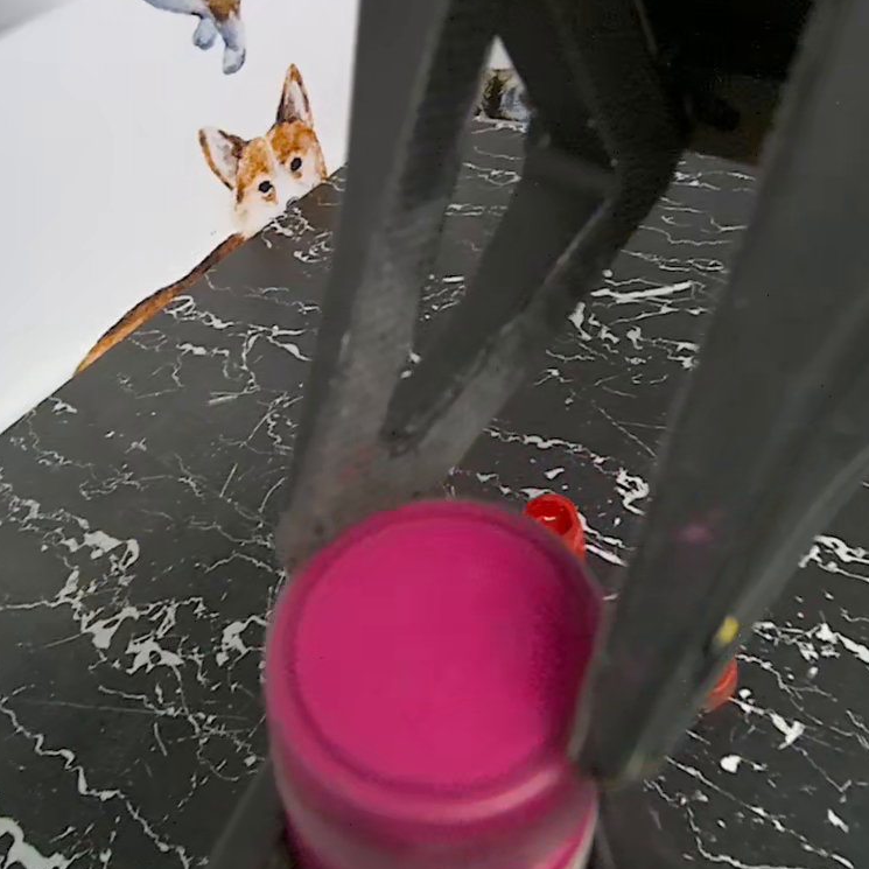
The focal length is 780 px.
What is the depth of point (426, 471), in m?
0.098
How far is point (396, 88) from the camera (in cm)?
8.1
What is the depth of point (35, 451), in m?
0.594
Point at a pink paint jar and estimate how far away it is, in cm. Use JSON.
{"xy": [436, 617], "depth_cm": 7.2}
